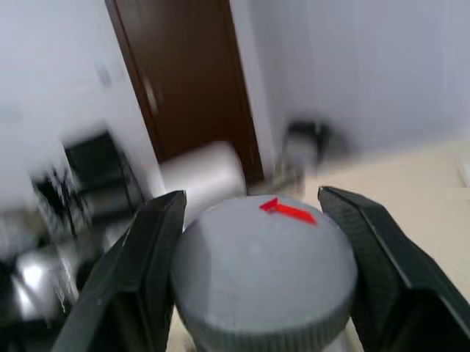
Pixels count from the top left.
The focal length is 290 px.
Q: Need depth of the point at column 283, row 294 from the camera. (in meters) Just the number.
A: 0.063
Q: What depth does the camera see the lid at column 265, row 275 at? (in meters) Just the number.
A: 0.066
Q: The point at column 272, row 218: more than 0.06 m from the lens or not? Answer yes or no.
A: Yes.
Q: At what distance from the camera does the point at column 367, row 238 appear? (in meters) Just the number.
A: 0.069
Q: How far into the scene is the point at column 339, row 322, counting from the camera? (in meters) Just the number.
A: 0.064
